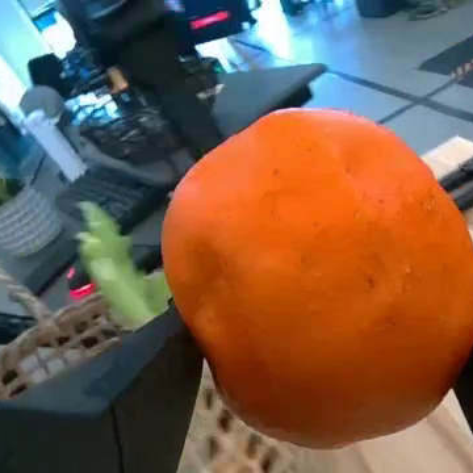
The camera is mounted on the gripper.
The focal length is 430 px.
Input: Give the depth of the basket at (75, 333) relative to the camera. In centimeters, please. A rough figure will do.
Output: 48
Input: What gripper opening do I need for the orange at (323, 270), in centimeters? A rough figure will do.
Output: 6
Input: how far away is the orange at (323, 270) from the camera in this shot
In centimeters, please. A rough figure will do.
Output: 7
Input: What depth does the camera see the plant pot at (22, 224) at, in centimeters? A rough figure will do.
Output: 94
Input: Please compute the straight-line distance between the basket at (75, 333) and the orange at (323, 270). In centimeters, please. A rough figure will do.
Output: 49
